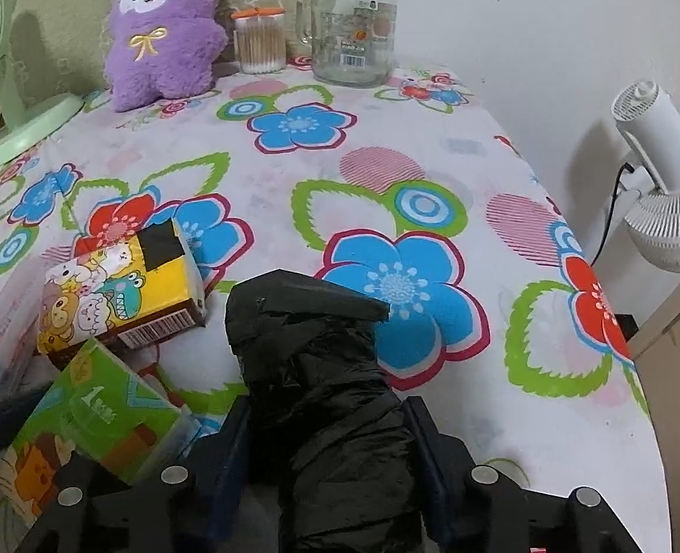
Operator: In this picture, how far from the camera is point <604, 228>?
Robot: 45.3 centimeters
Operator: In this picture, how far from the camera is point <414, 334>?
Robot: 14.4 centimeters
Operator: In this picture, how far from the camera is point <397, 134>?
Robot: 25.8 centimeters
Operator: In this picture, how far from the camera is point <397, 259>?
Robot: 17.1 centimeters
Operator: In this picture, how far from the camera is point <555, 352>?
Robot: 14.0 centimeters
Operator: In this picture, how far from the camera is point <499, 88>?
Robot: 45.5 centimeters
